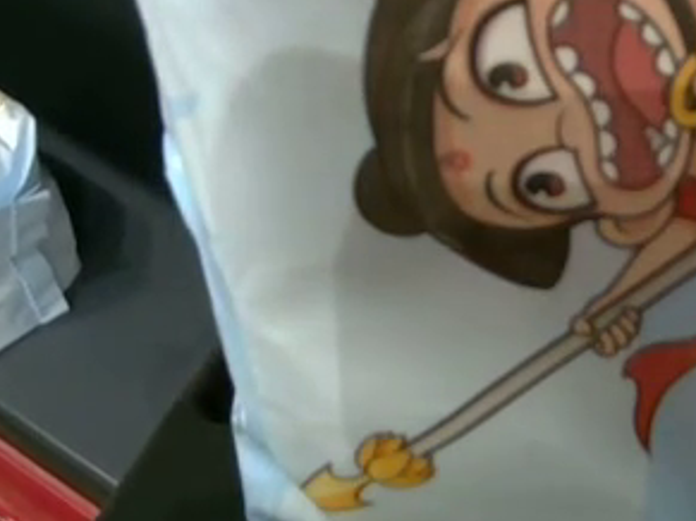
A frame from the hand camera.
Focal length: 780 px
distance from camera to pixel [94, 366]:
37.9 cm
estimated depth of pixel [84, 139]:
44.1 cm
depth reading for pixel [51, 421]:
36.4 cm
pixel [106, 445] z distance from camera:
36.1 cm
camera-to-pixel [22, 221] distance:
33.8 cm
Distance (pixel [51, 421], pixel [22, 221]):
8.9 cm
